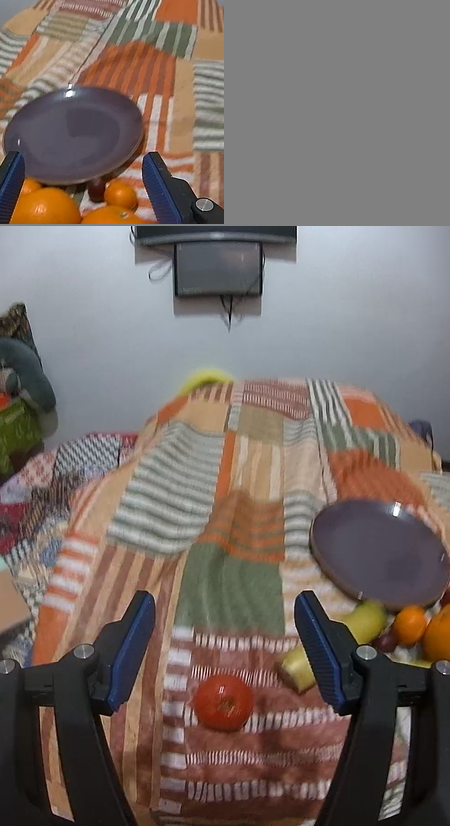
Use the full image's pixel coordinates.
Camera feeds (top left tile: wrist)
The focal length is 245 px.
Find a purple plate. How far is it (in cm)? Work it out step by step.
Pixel: (77, 132)
Edge pixels: (4, 152), (142, 118)
Span in the image = √((142 − 4)² + (152 − 118)²) = 142 px
Physical span ≈ 19.1 cm
Depth = focal length × physical span / span in the image = 245 × 19.1 / 142 = 33.0 cm
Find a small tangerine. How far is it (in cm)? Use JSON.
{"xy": [120, 195], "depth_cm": 22.5}
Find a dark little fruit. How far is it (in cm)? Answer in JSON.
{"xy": [98, 188], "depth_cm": 24.7}
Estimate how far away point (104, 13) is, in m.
0.650
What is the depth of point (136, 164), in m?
0.277
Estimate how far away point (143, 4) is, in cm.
65.7
